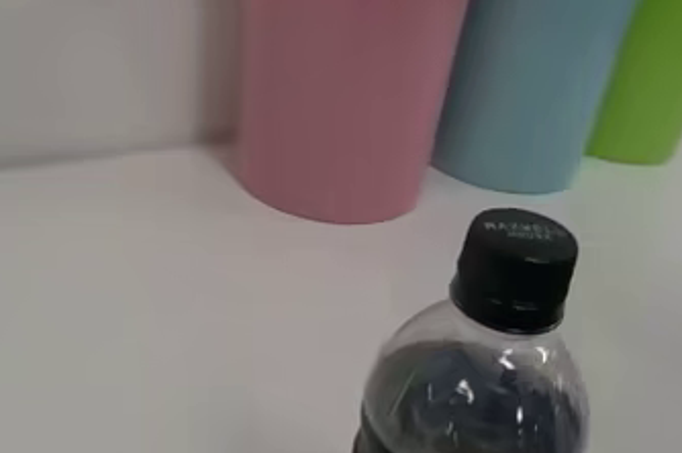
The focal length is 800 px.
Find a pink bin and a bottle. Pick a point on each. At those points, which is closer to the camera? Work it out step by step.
Pink bin: at (354, 13), depth ~ 51.1 cm
Bottle: at (466, 443), depth ~ 22.0 cm
Compare the depths: 22.0 < 51.1
Answer: bottle
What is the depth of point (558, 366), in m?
0.229
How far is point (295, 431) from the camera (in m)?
0.400
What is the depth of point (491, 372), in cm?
22.1
